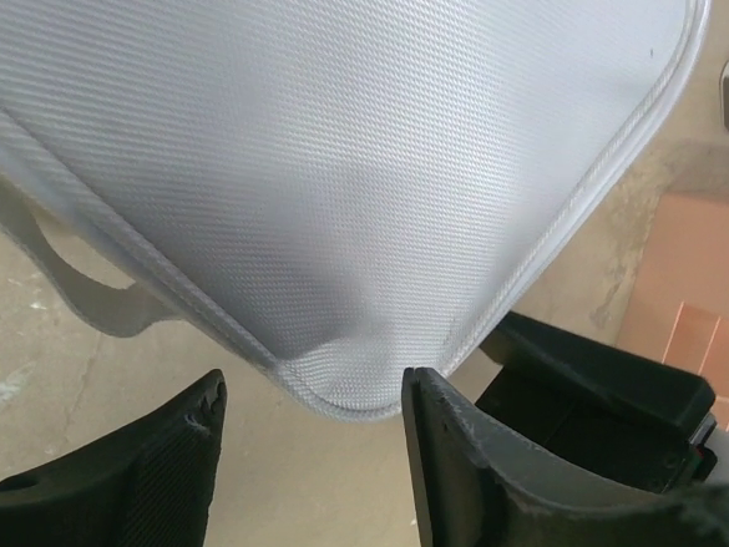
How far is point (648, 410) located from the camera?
194 millimetres

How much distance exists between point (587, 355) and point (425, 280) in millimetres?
86

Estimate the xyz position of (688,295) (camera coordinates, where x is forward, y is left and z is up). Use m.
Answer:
(0.436, -0.262, -0.018)

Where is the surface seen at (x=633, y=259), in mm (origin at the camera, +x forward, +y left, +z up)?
(455, -227, 11)

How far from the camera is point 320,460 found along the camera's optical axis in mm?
307

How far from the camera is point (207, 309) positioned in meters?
0.127

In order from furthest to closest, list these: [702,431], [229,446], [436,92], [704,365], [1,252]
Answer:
[704,365]
[229,446]
[702,431]
[1,252]
[436,92]

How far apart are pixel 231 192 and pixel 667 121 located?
405mm

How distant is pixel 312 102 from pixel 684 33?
0.165 m

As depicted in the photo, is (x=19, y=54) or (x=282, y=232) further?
(x=282, y=232)

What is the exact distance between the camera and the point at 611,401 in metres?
0.204

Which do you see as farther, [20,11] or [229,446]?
[229,446]

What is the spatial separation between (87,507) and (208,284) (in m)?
0.066

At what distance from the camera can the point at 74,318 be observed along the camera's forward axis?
0.657ft

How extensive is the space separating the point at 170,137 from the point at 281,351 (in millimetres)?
64

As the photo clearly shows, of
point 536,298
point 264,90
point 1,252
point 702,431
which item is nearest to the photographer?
point 264,90

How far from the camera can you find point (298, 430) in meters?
0.289

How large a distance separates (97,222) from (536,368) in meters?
0.182

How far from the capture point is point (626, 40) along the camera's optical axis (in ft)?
0.624

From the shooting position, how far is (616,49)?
7.43 inches

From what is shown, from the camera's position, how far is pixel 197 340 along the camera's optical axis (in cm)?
23.5

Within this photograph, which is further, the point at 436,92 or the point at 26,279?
the point at 26,279

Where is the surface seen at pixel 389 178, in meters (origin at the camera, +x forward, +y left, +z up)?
(0.149, -0.007, 0.026)
